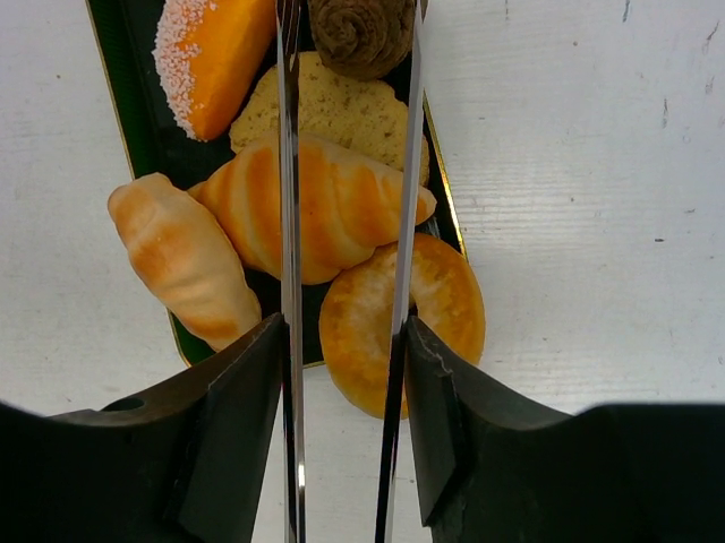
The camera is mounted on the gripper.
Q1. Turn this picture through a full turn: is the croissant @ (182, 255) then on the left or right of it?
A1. Left

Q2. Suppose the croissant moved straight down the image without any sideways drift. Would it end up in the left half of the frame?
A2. Yes

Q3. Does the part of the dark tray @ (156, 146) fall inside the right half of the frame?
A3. No

